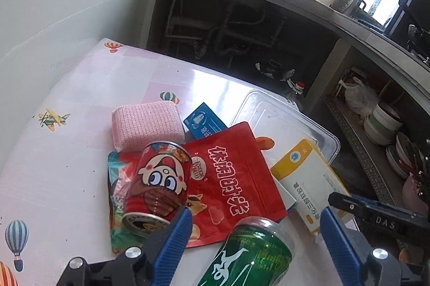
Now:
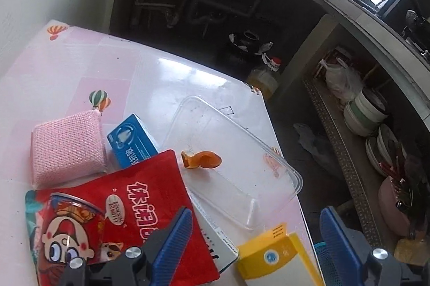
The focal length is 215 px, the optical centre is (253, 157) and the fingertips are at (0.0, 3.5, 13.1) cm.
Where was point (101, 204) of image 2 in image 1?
[190, 158]
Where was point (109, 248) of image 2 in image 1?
[189, 199]
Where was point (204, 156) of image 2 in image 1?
[262, 141]
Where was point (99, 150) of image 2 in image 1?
[180, 126]
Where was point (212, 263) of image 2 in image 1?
[281, 202]
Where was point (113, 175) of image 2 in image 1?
[194, 142]
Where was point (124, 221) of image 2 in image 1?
[205, 175]
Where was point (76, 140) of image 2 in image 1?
[160, 117]
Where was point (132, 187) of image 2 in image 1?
[213, 150]
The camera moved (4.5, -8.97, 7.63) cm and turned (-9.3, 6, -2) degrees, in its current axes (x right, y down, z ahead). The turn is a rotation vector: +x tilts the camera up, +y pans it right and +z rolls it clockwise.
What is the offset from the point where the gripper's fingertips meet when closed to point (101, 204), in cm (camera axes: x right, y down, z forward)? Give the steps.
In image 1: (190, 158)
Lens distortion: too large to triangulate
Estimated depth ≈ 18.8 cm
Right of the camera ≈ -16.6 cm
Down from the camera ≈ 5.1 cm
Offset = (right, down, depth) − fingertips = (-16.6, 5.1, 18.8) − (0.0, 3.5, 13.1) = (-16.6, 1.6, 5.7) cm
Is that point where the fingertips would close? no
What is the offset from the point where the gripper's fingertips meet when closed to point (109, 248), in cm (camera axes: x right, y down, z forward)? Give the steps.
In image 1: (189, 199)
Lens distortion: too large to triangulate
Estimated depth ≈ 17.7 cm
Right of the camera ≈ -15.3 cm
Down from the camera ≈ 9.7 cm
Offset = (right, down, depth) − fingertips = (-15.3, 9.7, 17.7) − (0.0, 3.5, 13.1) = (-15.3, 6.2, 4.6) cm
Is that point where the fingertips would close? no
